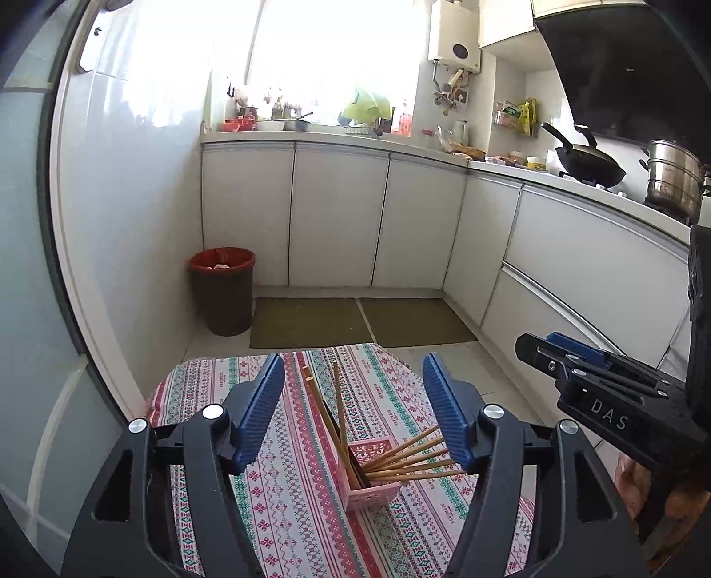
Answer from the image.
The z-distance from the camera to the tablecloth at (289,467) is 356 mm.
In camera coordinates, the spot at pixel (153,351) has a depth of 615 mm.
The spot at pixel (141,162) appears at a camera distance of 474 mm.
The spot at pixel (201,364) sits 515 mm from the camera.
For the spot at pixel (270,232) versus the spot at pixel (153,206), the deeper object is the spot at pixel (270,232).
The vector from the tablecloth at (289,467) to the spot at pixel (153,351) has a length of 549 mm.
From where the picture was taken, the spot at pixel (467,317) is about 1269 mm away.
The z-distance from the camera to the spot at pixel (231,228) is 1081 mm.
